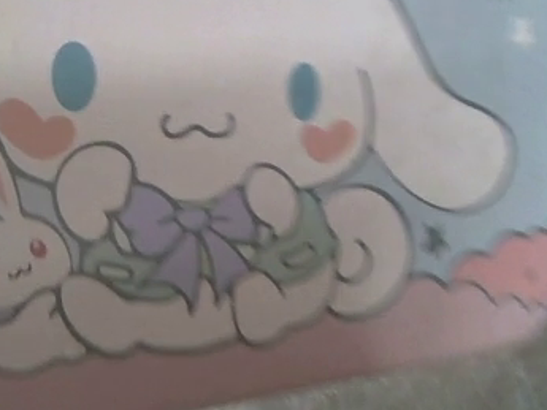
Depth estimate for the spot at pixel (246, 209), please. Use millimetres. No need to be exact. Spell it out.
Eighty-seven millimetres

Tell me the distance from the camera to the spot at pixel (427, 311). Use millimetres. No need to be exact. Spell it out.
One hundred nine millimetres

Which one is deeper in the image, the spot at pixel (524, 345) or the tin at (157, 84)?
The spot at pixel (524, 345)

